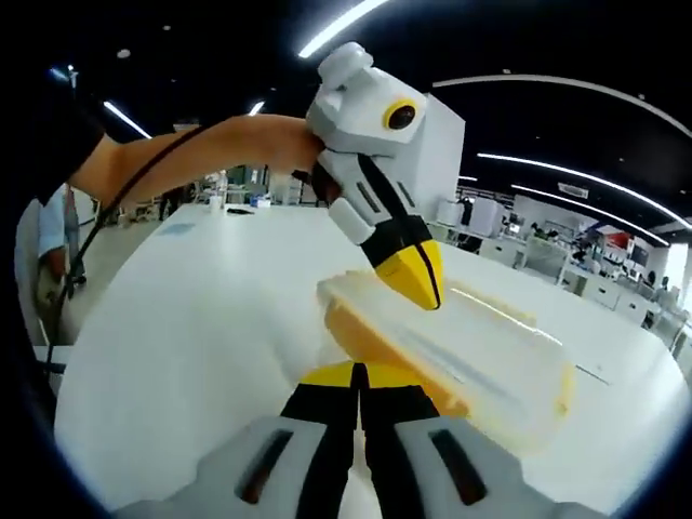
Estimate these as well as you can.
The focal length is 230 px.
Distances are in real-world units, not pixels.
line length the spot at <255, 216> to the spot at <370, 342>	102 cm.
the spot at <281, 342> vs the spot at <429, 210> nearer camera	The spot at <281, 342>.
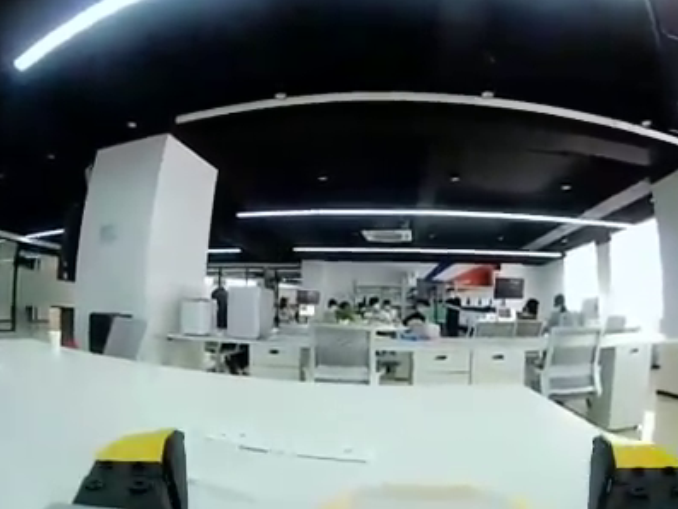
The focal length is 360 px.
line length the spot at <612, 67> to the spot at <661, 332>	330 cm.
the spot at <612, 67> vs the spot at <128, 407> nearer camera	The spot at <128, 407>.
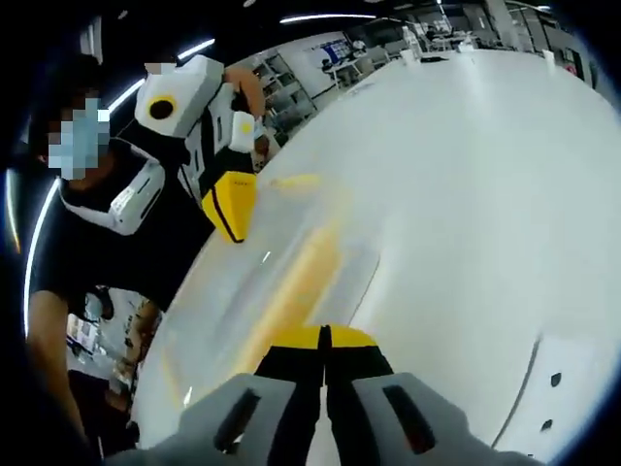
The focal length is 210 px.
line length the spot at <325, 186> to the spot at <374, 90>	55 cm.
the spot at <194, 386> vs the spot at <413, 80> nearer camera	The spot at <194, 386>.
